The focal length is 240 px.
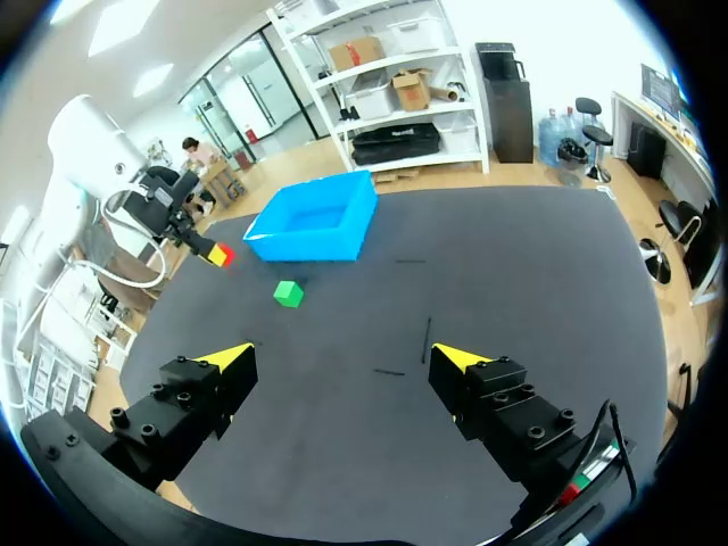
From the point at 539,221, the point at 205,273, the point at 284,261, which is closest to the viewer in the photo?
the point at 539,221

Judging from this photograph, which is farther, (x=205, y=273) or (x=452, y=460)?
(x=205, y=273)

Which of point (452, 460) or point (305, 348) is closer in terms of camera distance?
point (452, 460)

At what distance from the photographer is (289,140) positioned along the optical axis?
353.8 cm

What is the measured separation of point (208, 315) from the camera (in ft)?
1.451

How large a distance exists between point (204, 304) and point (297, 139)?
3753 millimetres

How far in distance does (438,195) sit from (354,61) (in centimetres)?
150.5

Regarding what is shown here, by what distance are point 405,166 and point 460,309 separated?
1695 millimetres

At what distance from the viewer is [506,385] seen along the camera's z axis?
6.3 centimetres

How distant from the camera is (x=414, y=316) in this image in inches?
11.32

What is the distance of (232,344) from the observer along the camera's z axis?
1.209ft

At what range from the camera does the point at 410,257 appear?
0.352 m

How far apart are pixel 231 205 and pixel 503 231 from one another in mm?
3211

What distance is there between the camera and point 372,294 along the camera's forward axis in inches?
13.17

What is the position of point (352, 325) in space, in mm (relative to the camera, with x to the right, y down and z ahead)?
(1, 81, 313)

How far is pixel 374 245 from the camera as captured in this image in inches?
15.58

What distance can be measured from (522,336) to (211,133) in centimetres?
476.2

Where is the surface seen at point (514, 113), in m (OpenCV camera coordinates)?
(1.169, -1.088, 1.161)

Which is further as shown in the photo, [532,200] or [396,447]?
[532,200]

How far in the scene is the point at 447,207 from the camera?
0.390 meters

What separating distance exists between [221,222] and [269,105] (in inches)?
138.13

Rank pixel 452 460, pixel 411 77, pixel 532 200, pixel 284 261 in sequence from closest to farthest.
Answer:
pixel 452 460, pixel 532 200, pixel 284 261, pixel 411 77

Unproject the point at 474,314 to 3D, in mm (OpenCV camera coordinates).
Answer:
(147, 59, 256)
